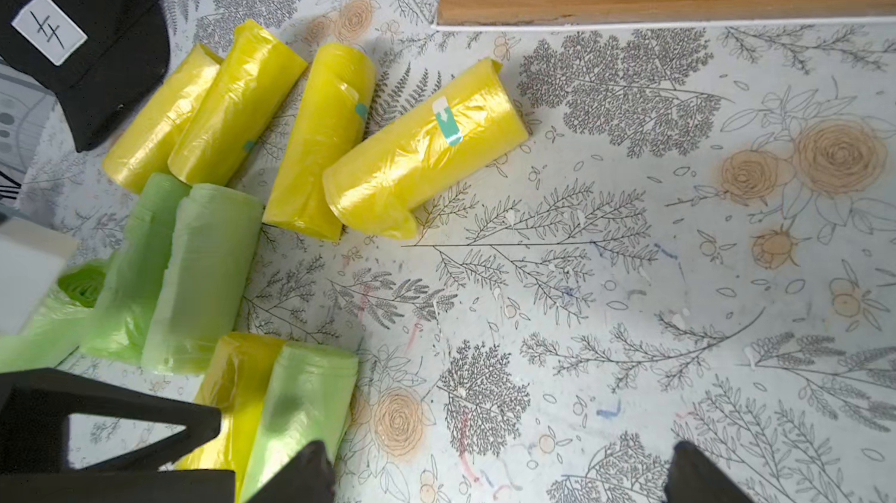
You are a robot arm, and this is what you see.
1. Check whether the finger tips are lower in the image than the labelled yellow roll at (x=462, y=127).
Yes.
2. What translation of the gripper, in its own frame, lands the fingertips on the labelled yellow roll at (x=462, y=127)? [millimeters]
Go 23 mm left, 36 mm up and 175 mm forward.
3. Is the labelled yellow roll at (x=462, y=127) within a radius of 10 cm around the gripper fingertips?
no
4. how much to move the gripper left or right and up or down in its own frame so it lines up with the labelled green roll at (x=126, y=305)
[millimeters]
The sideways and vertical offset from the gripper's axis to the labelled green roll at (x=126, y=305) is 300 mm left and 101 mm down.
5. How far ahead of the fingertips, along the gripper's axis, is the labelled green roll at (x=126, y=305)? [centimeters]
About 19.7 cm along the axis.
